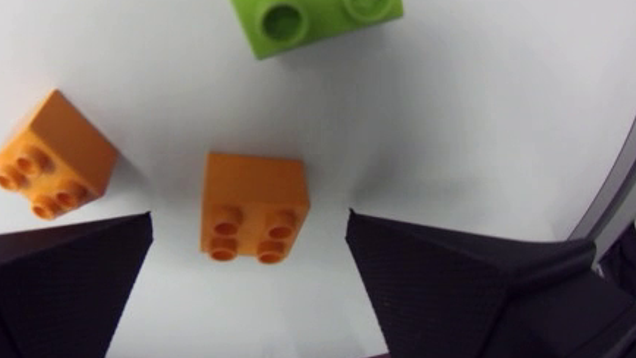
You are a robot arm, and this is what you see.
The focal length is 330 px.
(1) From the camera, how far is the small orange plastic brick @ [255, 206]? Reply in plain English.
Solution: Close to 9.3 centimeters.
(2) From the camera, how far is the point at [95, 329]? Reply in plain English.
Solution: Close to 6.5 centimeters.
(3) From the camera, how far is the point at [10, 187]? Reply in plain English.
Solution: Close to 7.0 centimeters.
